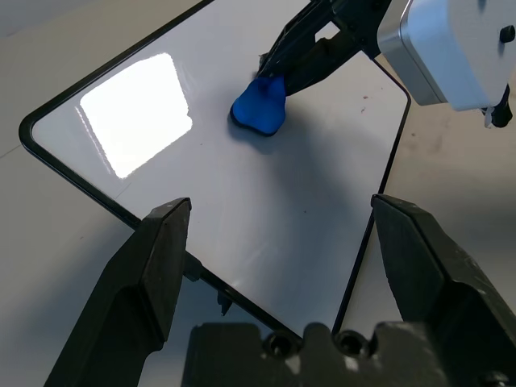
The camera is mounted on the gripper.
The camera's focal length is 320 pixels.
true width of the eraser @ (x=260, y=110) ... 38 mm
